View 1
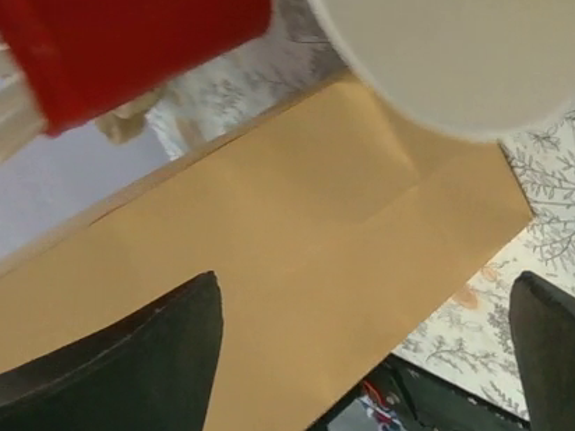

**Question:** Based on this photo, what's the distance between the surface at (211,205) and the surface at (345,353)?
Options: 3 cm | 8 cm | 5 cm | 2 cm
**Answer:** 8 cm

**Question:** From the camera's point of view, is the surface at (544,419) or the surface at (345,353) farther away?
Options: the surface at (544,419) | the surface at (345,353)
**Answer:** the surface at (345,353)

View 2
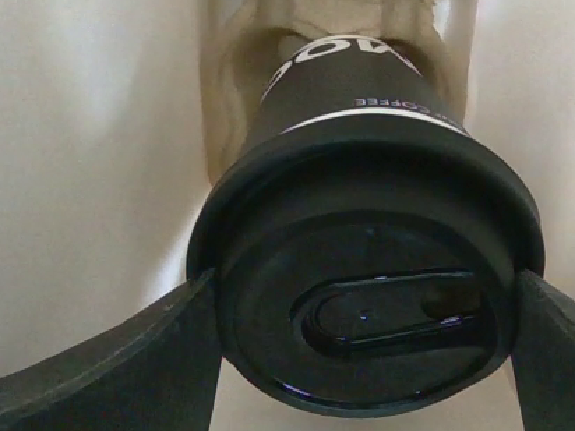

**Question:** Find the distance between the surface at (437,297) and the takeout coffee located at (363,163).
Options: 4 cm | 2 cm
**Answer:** 4 cm

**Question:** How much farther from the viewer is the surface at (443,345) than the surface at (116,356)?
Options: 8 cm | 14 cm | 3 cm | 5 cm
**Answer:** 5 cm

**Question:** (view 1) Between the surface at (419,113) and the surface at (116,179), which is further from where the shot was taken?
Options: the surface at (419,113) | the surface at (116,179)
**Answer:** the surface at (116,179)

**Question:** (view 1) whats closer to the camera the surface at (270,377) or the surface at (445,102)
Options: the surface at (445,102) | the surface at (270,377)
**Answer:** the surface at (445,102)

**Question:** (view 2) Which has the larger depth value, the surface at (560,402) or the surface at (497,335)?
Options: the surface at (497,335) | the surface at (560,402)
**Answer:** the surface at (497,335)

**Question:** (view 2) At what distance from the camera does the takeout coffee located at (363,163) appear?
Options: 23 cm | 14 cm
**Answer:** 14 cm

